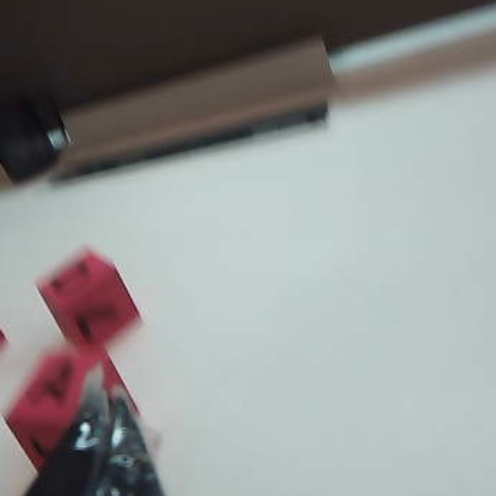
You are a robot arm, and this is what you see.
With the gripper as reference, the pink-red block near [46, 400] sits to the left.
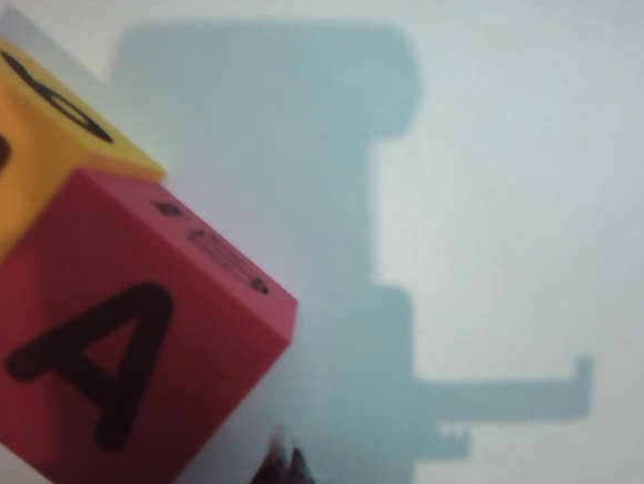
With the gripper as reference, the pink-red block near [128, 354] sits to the left.
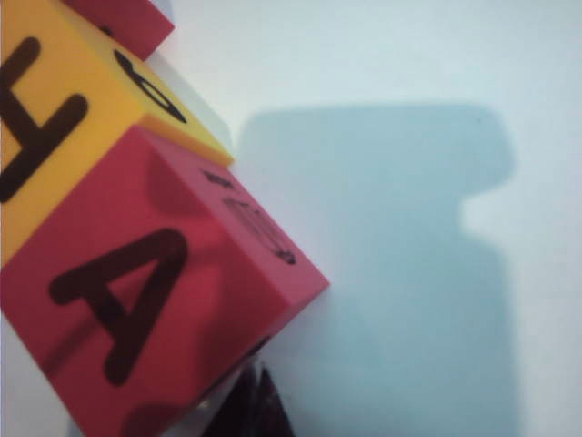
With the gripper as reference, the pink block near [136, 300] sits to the left.
